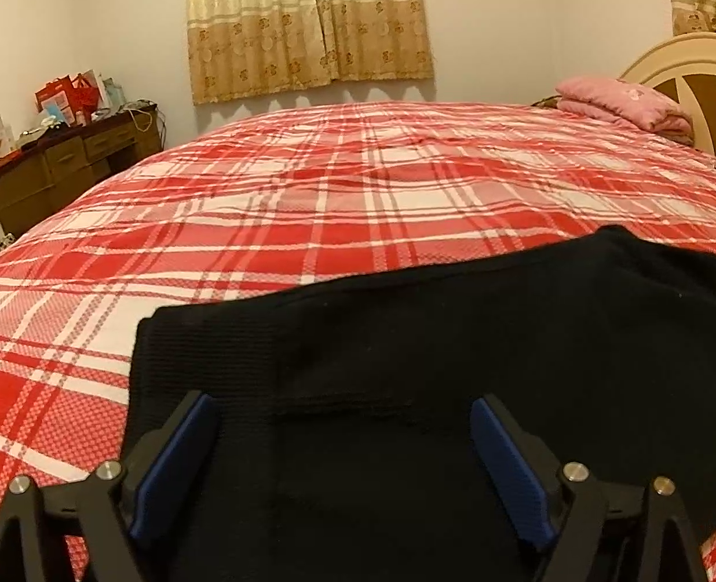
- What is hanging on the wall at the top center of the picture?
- Patterned curtains
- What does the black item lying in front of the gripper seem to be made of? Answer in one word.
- Fabric
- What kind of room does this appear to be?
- It appears to be a bedroom.
- how far between the brown wooden dresser seen at 66,168 and the bed seen at 247,208
A rough figure will do. Tell me briefly.
- Estimated: 1.60 m.
